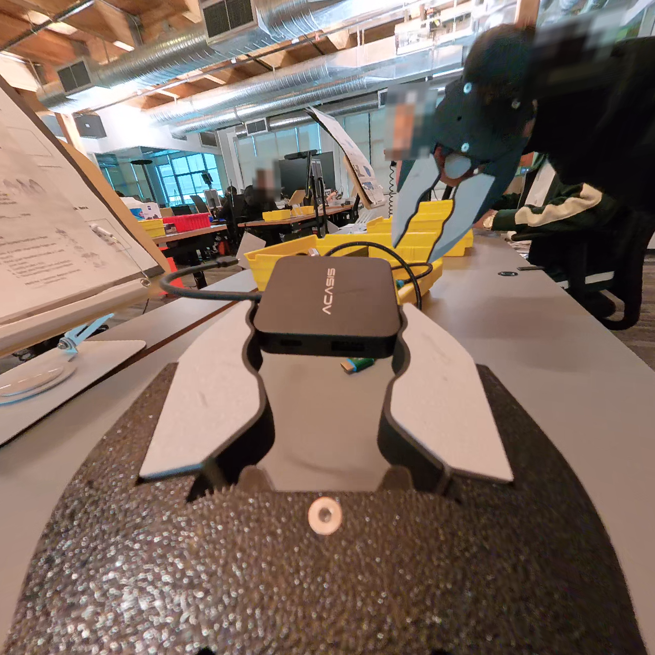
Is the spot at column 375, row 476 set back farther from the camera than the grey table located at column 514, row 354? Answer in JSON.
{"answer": false}
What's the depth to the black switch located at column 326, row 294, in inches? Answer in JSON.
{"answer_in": 4.9}
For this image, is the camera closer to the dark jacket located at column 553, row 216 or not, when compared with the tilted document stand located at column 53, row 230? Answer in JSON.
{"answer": false}
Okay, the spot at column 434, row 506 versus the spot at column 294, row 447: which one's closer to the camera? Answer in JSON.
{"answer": "spot at column 434, row 506"}
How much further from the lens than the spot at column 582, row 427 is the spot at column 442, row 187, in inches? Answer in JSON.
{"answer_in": 146.8}
